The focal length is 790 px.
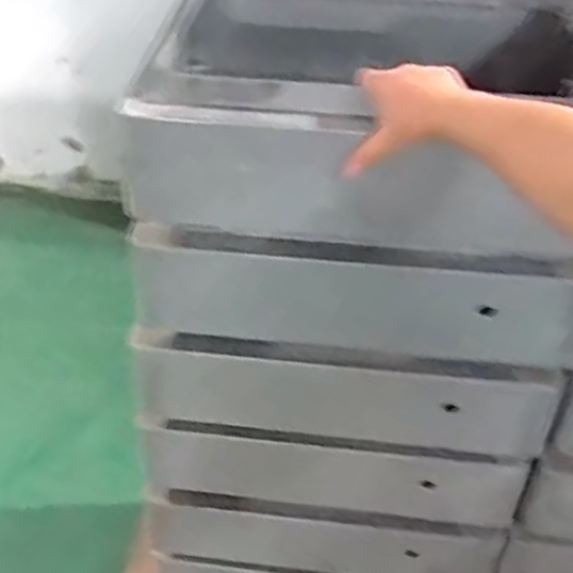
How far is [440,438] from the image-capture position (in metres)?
0.865

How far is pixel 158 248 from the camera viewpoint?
0.748m

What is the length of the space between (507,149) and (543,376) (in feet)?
1.221

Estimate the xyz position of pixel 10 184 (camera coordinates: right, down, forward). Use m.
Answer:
(-0.827, -0.305, 2.308)

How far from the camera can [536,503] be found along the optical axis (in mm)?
943

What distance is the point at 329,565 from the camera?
103.1 centimetres

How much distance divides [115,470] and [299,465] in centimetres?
76.8

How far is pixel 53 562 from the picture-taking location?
1.426 metres

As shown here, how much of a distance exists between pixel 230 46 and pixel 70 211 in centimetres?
150.2

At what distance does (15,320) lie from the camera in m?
1.865

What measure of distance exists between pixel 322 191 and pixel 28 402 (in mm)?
1110

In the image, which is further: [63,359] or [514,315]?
[63,359]

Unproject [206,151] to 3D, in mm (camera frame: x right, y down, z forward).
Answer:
(-71, -119, 691)

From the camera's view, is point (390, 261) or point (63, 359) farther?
point (63, 359)

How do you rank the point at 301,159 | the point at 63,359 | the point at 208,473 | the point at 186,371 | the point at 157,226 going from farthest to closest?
1. the point at 63,359
2. the point at 208,473
3. the point at 186,371
4. the point at 157,226
5. the point at 301,159

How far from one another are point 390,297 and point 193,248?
0.636 ft

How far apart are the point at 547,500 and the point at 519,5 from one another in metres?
0.565

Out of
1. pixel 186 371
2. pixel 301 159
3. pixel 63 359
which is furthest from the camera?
pixel 63 359

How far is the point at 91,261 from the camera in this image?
1.837 m

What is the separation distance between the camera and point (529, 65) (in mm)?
913

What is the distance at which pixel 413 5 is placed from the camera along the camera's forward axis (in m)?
0.899

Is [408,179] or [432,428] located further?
[432,428]

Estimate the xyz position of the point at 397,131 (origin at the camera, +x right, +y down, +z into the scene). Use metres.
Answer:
(0.086, -0.121, 0.617)
